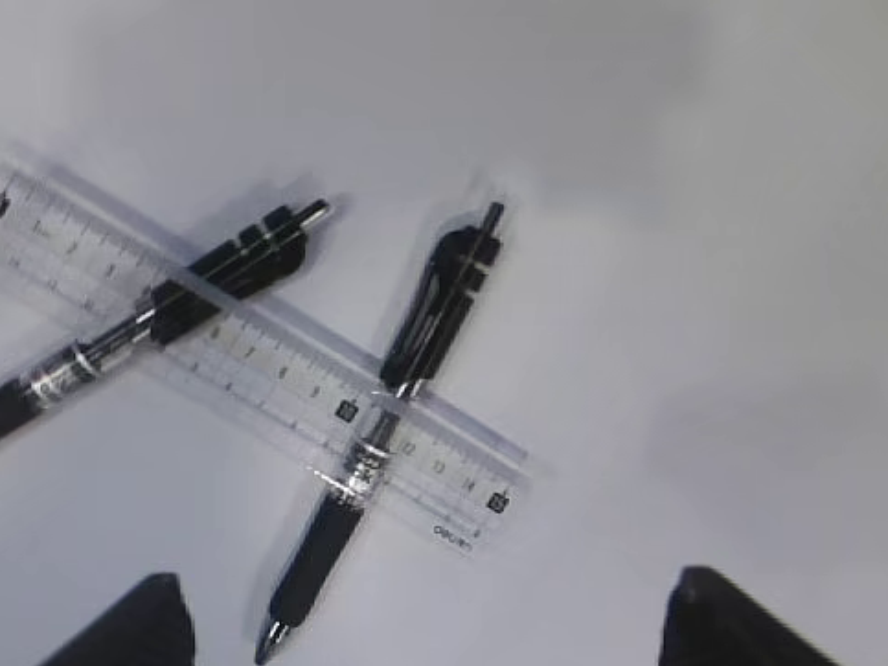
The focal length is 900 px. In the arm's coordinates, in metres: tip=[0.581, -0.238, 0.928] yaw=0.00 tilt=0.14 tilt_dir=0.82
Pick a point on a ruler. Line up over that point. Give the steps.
Ruler: at (32, 229)
Where the gripper would land: (367, 341)
Gap right in the picture ≈ -0.083 m
Gap up in the picture ≈ 0.032 m
Picture right, in the arm's axes = (cos(yaw), sin(yaw)) = (cos(0.00), sin(0.00)) = (1.000, 0.000)
Picture up, in the arm's axes = (-sin(yaw), cos(yaw)) = (0.000, 1.000)
Move = gap right × picture right + gap up × picture up = -0.083 × (1.000, 0.000) + 0.032 × (0.000, 1.000) = (-0.083, 0.032) m
New position = tip + move = (0.581, -0.238) + (-0.083, 0.032) = (0.498, -0.206) m
Length of the move = √((-0.083)² + 0.032²) = 0.089 m
Already lined up (within 0.02 m)? 0.089 ≥ 0.02, so no
